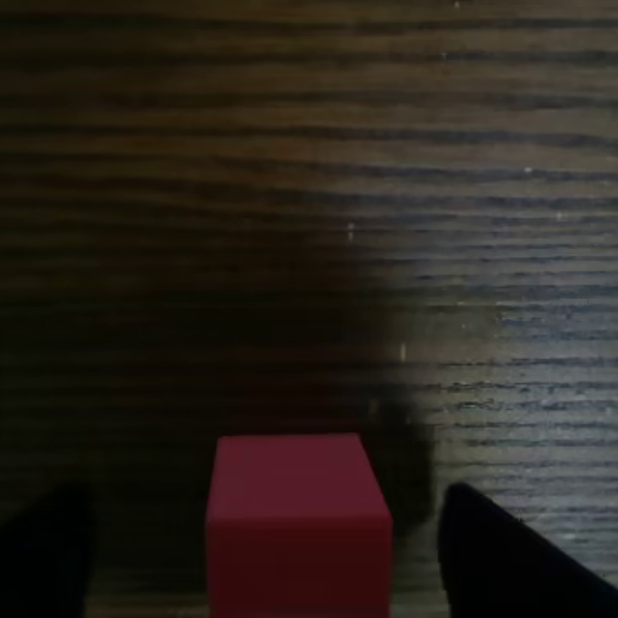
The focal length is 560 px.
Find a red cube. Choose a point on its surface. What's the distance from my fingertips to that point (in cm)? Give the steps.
Where the fingertips would meet: at (262, 516), depth ≈ 9.6 cm
Red cube: at (297, 524), depth ≈ 7.3 cm
Ahead = object depth - fingertip depth = 7.3 - 9.6 = -2.3 cm
Right of the fingertips ≈ 0.5 cm
Down from the fingertips ≈ -0.8 cm
Straight-line distance = sqrt(ahead^2 + right^2 + down^2) = sqrt((-2.3)^2 + 0.5^2 + (-0.8)^2) = 2.5 cm
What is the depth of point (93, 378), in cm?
10.0
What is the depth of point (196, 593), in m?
0.107
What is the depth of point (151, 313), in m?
0.098
